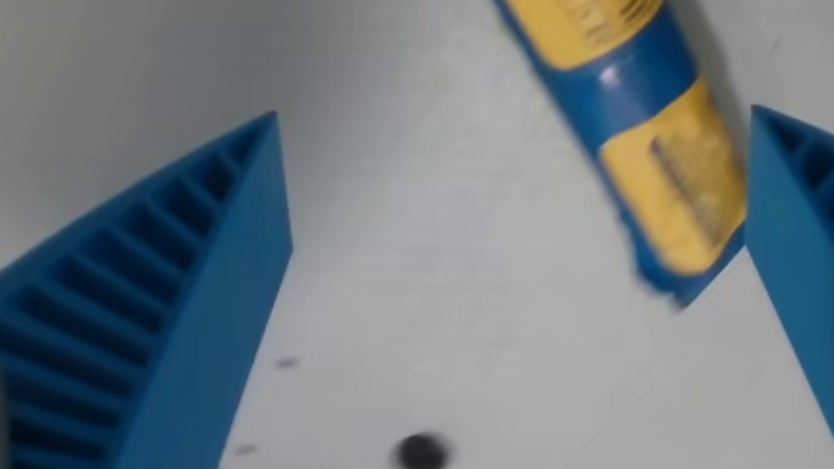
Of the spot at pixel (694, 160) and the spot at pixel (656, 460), the spot at pixel (694, 160) is higher.
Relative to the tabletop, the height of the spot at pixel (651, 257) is 2.3 cm.
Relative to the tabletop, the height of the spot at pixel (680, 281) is 2.5 cm.
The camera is 29.1 cm above the tabletop.
